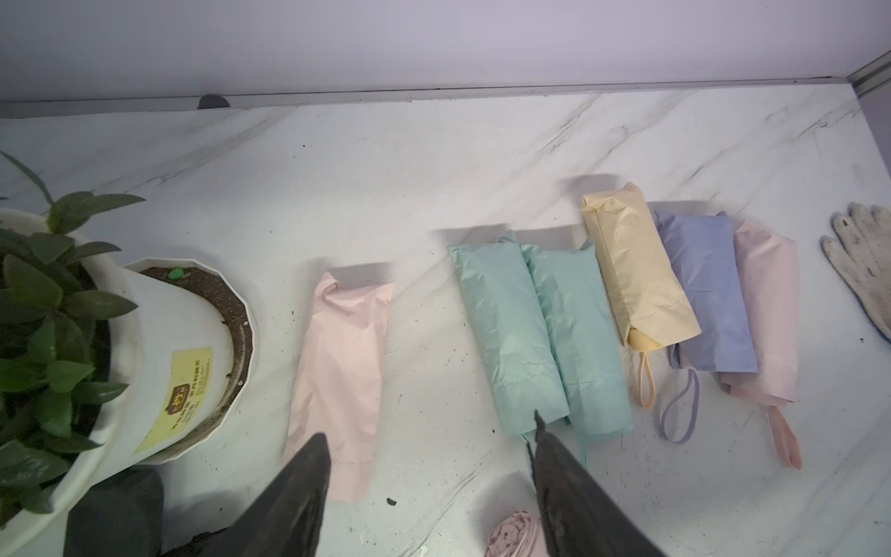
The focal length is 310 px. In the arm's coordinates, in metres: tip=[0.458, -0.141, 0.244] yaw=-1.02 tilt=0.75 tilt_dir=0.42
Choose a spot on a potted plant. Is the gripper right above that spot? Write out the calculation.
Potted plant: pixel (183, 357)
Spot straight below the gripper: (411, 395)
Offset right in the picture: about -0.161 m
Offset up in the picture: about 0.031 m
Picture right, in the arm's axes = (cos(yaw), sin(yaw)) = (cos(-1.02), sin(-1.02)) = (0.523, -0.852)
Picture up, in the arm's axes = (-sin(yaw), cos(yaw)) = (0.852, 0.523)
Move = offset right * picture right + offset up * picture up = -0.161 * (0.523, -0.852) + 0.031 * (0.852, 0.523) = (-0.058, 0.153) m
Goal = tip + move = (0.458, -0.141) + (-0.058, 0.153) = (0.400, 0.012) m
Distance to move = sqrt((-0.058)^2 + 0.153^2) = 0.164 m
Lined up (within 0.02 m)? 0.164 >= 0.02, so no
